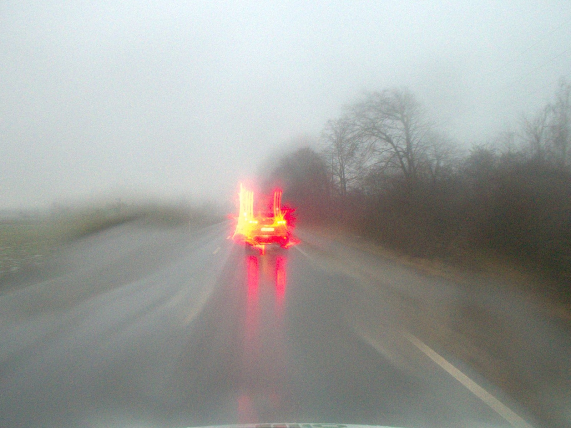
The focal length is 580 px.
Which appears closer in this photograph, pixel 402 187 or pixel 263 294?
pixel 263 294

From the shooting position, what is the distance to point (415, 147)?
1583 inches

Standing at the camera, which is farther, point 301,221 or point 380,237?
point 380,237

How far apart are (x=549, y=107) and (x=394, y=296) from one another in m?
47.3

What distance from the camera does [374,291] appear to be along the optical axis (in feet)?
39.8

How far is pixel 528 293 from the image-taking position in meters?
13.1

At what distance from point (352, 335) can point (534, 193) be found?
11.5 metres

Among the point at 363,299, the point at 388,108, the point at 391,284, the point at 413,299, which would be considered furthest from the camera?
the point at 388,108

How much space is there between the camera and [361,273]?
15.5 meters

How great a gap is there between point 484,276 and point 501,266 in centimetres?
55

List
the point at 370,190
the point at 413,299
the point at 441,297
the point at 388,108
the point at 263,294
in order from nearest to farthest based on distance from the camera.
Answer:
the point at 413,299, the point at 441,297, the point at 263,294, the point at 370,190, the point at 388,108

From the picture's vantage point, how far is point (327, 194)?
57.8 m

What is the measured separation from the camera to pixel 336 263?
18672 millimetres

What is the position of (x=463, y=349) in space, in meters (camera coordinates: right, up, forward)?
(2.18, -1.59, 7.14)

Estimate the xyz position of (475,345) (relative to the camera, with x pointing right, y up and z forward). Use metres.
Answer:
(2.42, -1.59, 7.40)

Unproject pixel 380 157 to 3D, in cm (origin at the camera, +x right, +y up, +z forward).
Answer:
(652, 370, 3985)

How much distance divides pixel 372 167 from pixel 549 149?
23.2 meters

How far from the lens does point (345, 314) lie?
8930 mm

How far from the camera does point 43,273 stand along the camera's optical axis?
54.4 feet

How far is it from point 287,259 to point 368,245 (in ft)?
35.1

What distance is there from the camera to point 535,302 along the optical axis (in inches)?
458

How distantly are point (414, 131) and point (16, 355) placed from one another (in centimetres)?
3618

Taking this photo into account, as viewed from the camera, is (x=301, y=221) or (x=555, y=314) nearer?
(x=555, y=314)
